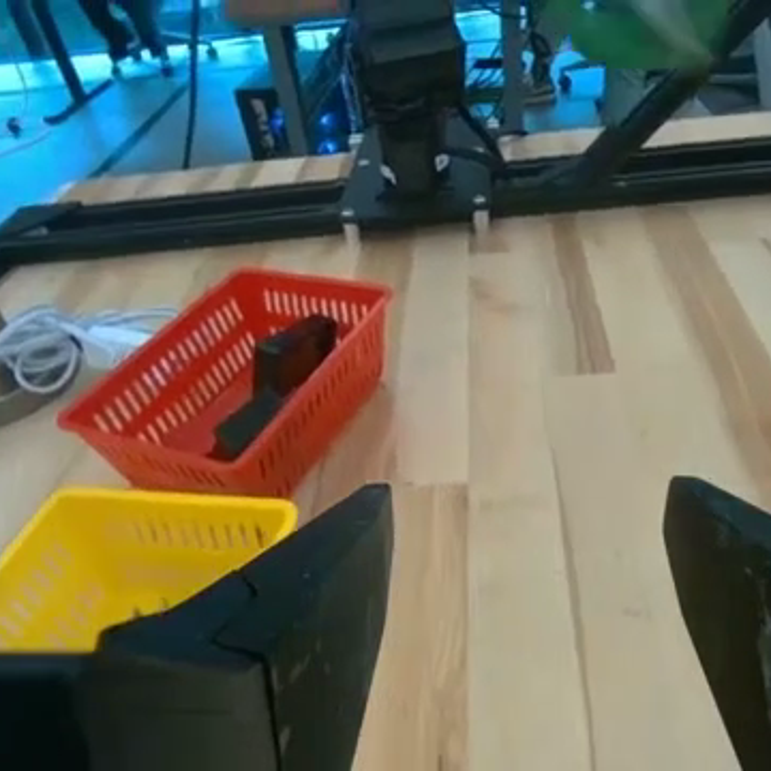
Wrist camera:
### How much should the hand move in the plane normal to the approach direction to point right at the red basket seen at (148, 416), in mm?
188 millimetres left, 85 millimetres down

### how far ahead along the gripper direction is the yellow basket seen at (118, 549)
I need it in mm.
162 millimetres

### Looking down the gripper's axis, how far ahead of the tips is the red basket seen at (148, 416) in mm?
251 millimetres

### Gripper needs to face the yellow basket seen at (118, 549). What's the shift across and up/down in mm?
166 millimetres left, 112 millimetres down

